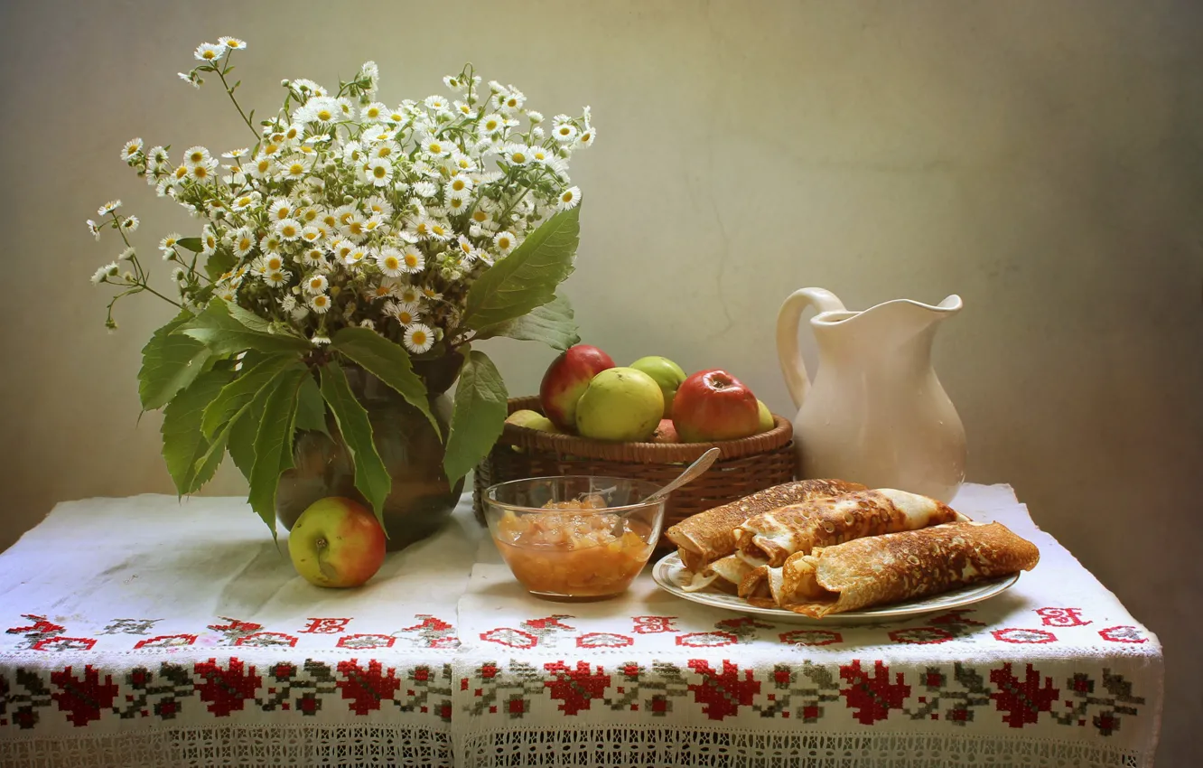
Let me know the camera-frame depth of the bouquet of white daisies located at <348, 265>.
90.7 centimeters.
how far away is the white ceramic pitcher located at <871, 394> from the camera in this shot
103.8 centimeters.
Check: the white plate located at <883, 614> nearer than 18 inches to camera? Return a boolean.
False
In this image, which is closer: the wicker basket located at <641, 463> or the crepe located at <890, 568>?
The crepe.
